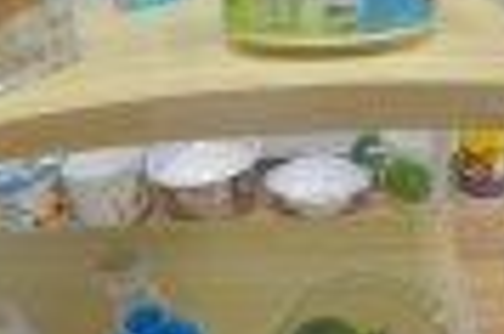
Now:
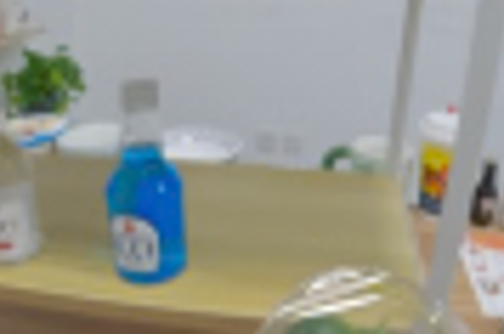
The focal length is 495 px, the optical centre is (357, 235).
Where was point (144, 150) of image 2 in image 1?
[151, 320]
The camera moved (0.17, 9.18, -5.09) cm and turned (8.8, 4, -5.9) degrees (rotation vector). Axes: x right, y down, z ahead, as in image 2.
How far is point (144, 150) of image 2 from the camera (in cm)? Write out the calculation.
Same point in image 1: (151, 320)
Lens distortion: too large to triangulate
Depth ≈ 21.4 cm
